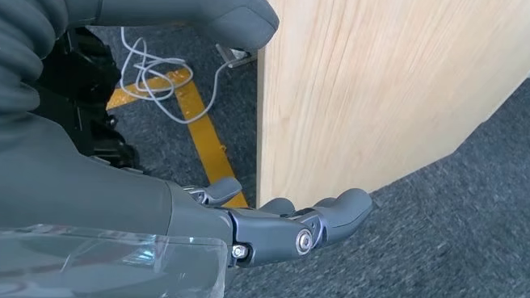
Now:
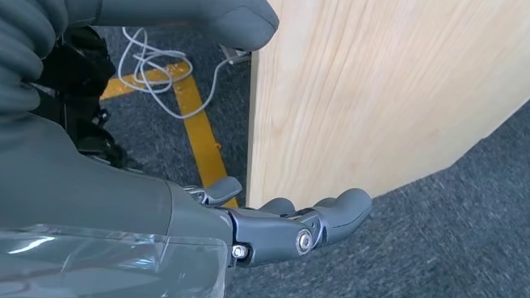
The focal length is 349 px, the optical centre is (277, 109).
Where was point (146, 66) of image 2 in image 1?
[148, 75]
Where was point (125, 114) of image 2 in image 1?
[130, 122]
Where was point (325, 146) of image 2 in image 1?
[331, 133]
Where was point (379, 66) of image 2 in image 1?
[378, 49]
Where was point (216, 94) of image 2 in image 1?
[217, 98]
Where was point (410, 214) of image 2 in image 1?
[416, 202]
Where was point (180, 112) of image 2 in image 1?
[184, 117]
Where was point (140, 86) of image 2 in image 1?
[143, 95]
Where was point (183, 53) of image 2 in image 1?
[183, 60]
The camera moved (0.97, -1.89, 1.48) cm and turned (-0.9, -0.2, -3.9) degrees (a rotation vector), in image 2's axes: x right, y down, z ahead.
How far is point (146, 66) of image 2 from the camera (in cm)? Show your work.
In image 1: (148, 75)
Lens distortion: small
Corrected for the turn = (148, 75) rotated by (0.9, 0.2, 3.9) degrees = (152, 61)
Parallax in x = 152 − 146 = 6 px, too small to triangulate
Depth by eye ≈ 98.3 cm
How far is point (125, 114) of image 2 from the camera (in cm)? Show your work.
In image 1: (130, 122)
Lens distortion: small
Corrected for the turn = (130, 122) rotated by (0.9, 0.2, 3.9) degrees = (131, 107)
Parallax in y = 107 − 114 = -7 px, too small to triangulate
Depth by eye ≈ 91.6 cm
